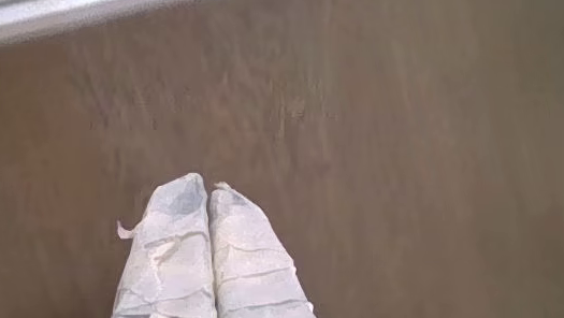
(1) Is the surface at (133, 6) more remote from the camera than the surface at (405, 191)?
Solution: no
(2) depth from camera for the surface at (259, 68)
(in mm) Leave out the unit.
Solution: 1051
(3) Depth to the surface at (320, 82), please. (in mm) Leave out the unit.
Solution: 1145
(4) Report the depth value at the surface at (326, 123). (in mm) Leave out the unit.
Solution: 1137
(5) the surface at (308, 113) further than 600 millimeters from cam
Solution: yes
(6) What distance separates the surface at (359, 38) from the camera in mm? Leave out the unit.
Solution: 1197
